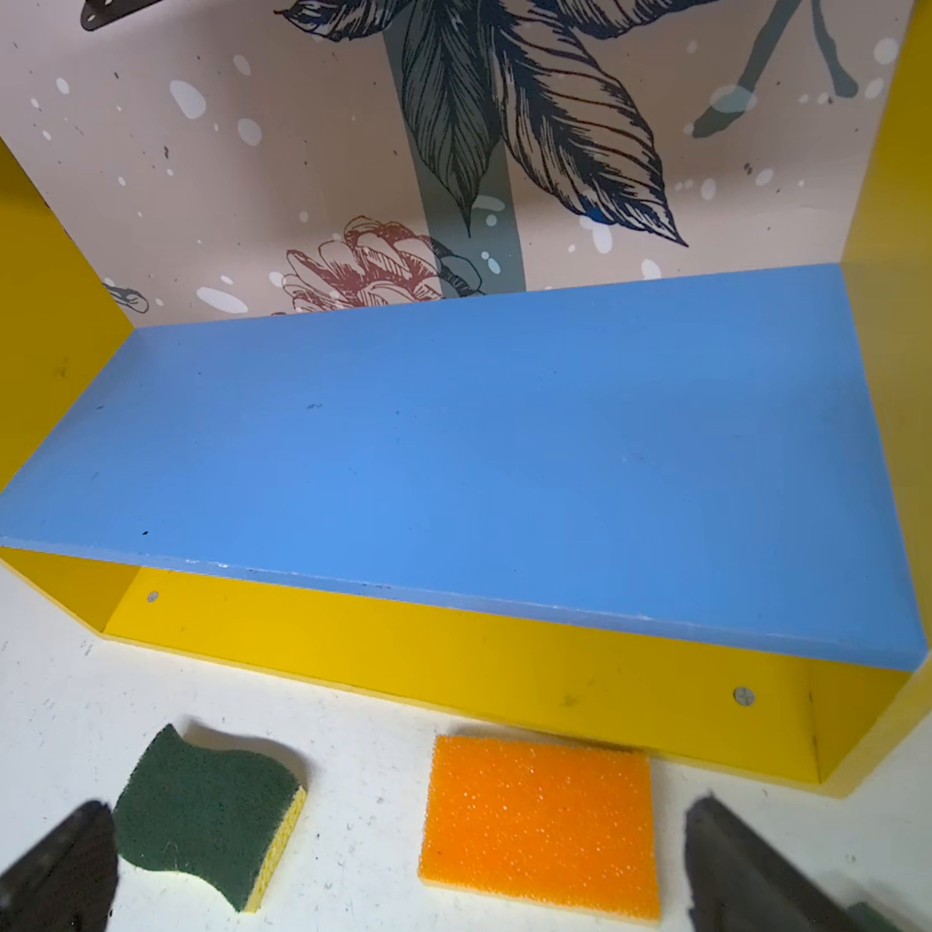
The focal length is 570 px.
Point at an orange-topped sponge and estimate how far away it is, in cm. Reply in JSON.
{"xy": [543, 827], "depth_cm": 28.9}
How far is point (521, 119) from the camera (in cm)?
47.1
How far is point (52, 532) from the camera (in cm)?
34.8
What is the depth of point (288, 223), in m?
0.60
